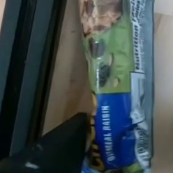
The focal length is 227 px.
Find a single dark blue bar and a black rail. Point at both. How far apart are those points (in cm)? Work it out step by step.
Single dark blue bar: pixel (116, 74), depth ≈ 8.1 cm
Black rail: pixel (22, 60), depth ≈ 9.4 cm
Difference in the image plane ≈ 3.9 cm
Depth difference = 9.4 − 8.1 = 1.3 cm
Straight-line distance = √(difference in the image plane² + depth difference²) = √(3.9² + 1.3²) = 4.1 cm
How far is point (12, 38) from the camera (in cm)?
9.2
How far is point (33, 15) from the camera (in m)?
0.096
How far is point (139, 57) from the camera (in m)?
0.084
